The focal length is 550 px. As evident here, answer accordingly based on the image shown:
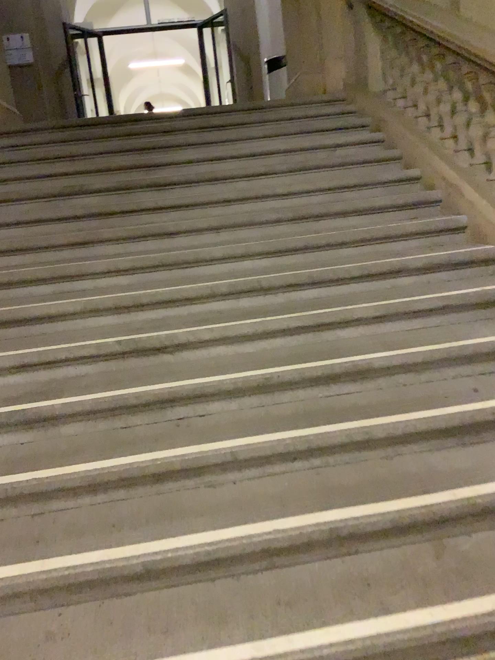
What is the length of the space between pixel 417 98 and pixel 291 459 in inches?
121

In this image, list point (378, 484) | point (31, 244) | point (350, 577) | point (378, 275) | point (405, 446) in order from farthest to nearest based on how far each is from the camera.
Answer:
point (31, 244) > point (378, 275) > point (405, 446) > point (378, 484) > point (350, 577)

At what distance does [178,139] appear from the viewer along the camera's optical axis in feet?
15.2

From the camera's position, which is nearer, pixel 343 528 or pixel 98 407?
pixel 343 528

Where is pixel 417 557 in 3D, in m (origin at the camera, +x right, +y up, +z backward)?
(0.55, -0.76, -1.77)

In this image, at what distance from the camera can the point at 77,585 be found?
5.48 ft

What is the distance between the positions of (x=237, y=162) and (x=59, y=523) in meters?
3.03

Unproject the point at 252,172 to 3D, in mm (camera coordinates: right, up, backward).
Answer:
(46, 1099, -4023)

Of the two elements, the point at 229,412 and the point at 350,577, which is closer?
the point at 350,577

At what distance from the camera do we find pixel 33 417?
2252 millimetres

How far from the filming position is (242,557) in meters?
1.76

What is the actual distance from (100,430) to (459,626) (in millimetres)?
1407

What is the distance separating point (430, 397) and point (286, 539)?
90 centimetres

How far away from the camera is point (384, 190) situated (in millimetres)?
3611

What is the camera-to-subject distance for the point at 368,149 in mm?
4133

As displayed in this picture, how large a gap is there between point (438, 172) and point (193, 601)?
2.98 meters

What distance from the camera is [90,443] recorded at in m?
2.13

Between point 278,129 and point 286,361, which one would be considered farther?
point 278,129

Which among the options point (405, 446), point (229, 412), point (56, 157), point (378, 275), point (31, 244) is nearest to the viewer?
point (405, 446)

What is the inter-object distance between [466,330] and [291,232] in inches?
50.4

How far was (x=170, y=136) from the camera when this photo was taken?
470 cm

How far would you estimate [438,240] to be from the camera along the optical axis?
3172mm

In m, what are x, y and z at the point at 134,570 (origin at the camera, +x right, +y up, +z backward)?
(-0.34, -0.76, -1.69)
